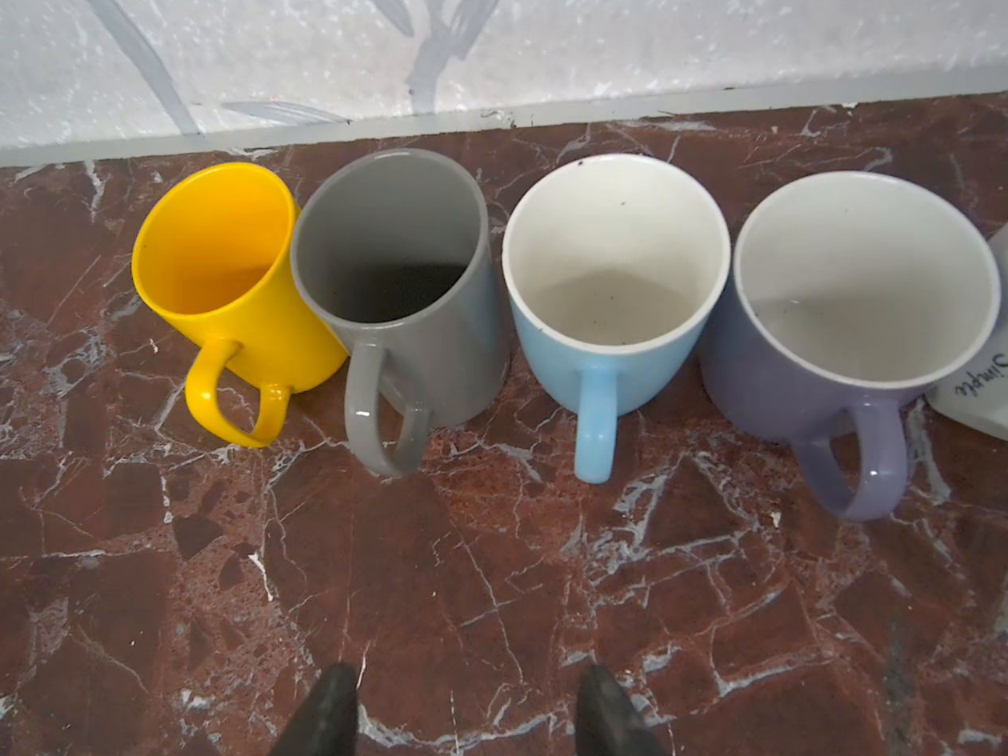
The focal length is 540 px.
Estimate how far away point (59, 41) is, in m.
0.398
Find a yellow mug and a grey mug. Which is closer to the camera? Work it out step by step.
Yellow mug: pixel (214, 238), depth ≈ 28.6 cm
Grey mug: pixel (390, 245), depth ≈ 25.6 cm
Depths: 25.6 < 28.6
Closer: grey mug
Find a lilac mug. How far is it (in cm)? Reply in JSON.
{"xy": [859, 305], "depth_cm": 25.1}
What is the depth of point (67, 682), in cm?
28.7
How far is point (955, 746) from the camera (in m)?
0.213
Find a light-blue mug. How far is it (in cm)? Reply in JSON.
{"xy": [614, 262], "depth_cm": 26.3}
